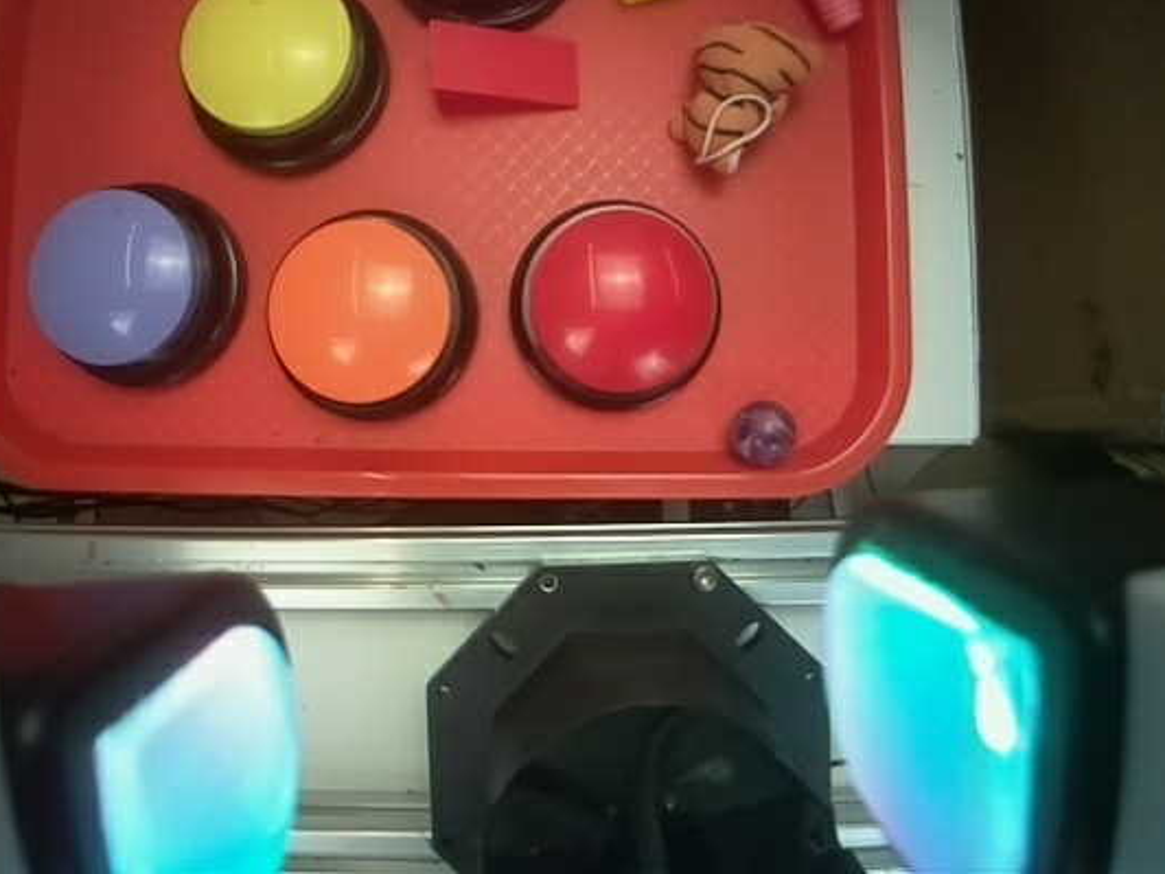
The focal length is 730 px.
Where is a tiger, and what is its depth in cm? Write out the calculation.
Location: (739, 86)
Opposite edges: (687, 149), (779, 29)
Size in pixels = sqrt((779 - 687)^2 + (149 - 29)^2) = 151 px
True size ≈ 5.9 cm
Distance = focal length * true size / size in pixels = 730 * 5.9 / 151 = 28.5 cm
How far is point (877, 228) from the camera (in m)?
0.313
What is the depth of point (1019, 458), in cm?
38.8
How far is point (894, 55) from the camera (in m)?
0.311
